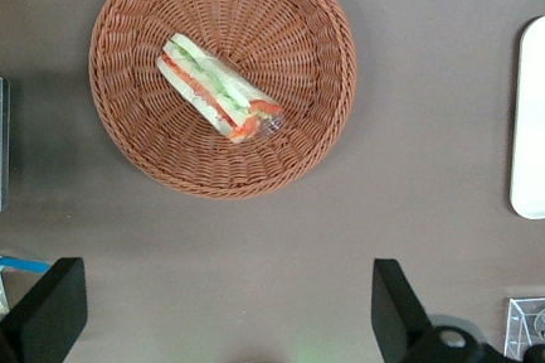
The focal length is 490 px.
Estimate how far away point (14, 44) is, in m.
0.581
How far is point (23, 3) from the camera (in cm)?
56.7
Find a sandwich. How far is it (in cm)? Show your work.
Pixel: (220, 88)
Edge pixels: (200, 114), (233, 71)
Span in pixels = √((233 - 200)² + (114 - 71)²) = 54 px
Physical span ≈ 5.6 cm
Depth = focal length · physical span / span in pixels = 490 · 5.6 / 54 = 50.8 cm
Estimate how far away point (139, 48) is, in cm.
57.1
